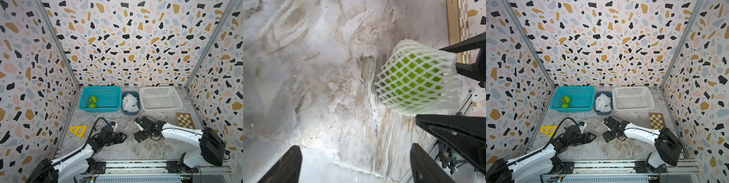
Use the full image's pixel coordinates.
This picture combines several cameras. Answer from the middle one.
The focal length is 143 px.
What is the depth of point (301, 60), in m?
0.13
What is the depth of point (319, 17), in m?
0.14
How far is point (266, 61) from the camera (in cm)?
11.1
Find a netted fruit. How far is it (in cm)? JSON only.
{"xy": [413, 79], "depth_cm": 16.4}
